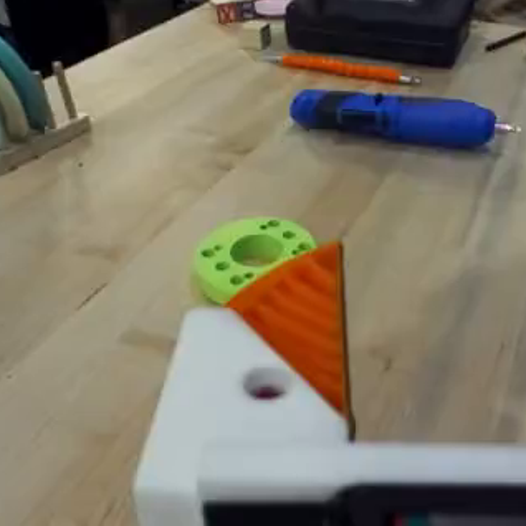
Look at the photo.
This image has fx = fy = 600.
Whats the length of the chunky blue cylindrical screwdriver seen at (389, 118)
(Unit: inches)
9.0 in
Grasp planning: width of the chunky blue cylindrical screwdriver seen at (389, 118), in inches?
1.7 in
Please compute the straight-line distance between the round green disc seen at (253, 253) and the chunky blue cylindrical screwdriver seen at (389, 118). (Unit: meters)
0.218 m
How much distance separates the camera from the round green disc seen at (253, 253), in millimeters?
454 mm
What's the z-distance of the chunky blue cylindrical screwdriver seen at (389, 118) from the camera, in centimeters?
58.9 cm
